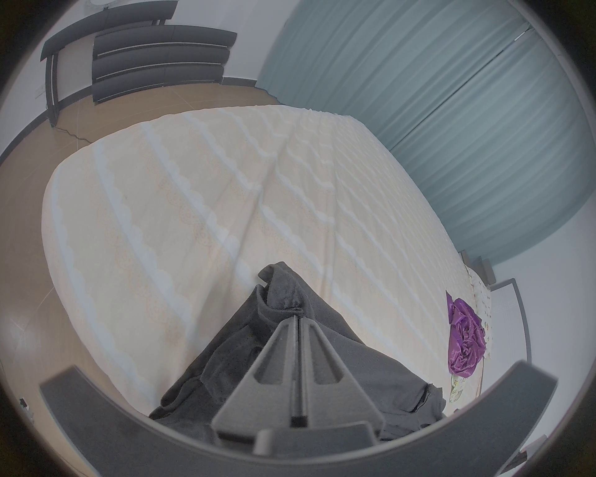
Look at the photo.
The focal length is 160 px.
How far does the surface at 197,333 lie from the point of view of this shot? Answer in a sentence. Answer: I'd say 4.5 in.
If I'm looking through this camera, how far away is the surface at 232,324? Tell me briefly. Answer: 5.1 in.
Depth estimate for the surface at 223,261, please. Answer in a sentence. Answer: The depth is 6.1 in.
Distance of the surface at 156,283 from the lens? Tell me briefly. Answer: Maybe 4.4 in.
